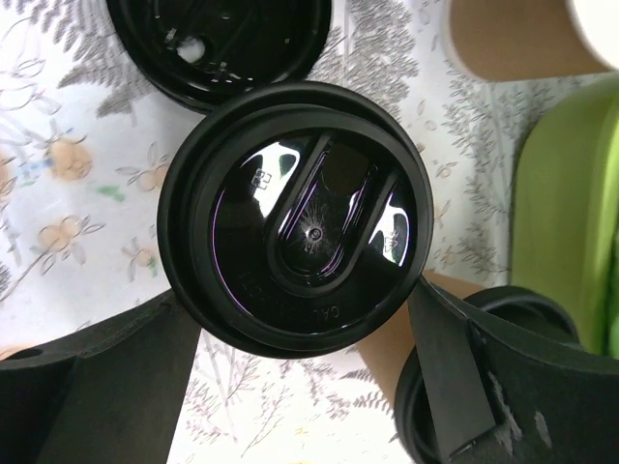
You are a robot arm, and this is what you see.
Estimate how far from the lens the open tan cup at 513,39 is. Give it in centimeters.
18.7cm
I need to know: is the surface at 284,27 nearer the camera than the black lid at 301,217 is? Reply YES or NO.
NO
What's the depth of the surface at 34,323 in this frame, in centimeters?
18.6cm
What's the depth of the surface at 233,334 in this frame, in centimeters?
11.9cm
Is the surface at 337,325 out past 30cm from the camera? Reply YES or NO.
NO
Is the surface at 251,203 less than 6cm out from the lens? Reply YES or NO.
NO
